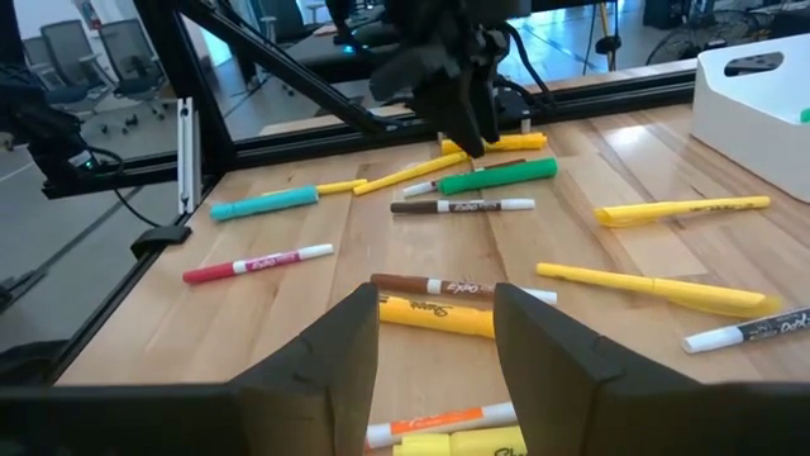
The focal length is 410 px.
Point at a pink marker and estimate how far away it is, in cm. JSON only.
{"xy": [225, 270], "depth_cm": 36.2}
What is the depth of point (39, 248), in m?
2.290
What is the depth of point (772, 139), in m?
0.336
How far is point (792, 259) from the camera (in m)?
0.276
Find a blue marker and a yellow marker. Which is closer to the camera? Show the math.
Blue marker: pixel (299, 196), depth ~ 44.9 cm
Yellow marker: pixel (715, 299), depth ~ 24.7 cm
Comparison: 24.7 < 44.9
Answer: yellow marker
